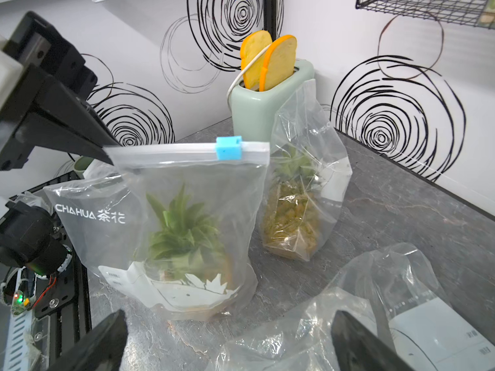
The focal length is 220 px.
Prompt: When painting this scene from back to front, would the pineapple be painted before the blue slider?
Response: Yes

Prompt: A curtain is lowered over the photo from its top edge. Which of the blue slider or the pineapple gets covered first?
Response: The blue slider

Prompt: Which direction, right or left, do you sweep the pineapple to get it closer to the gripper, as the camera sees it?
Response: Right

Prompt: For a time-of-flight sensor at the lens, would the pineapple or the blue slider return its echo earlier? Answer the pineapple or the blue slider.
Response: The blue slider

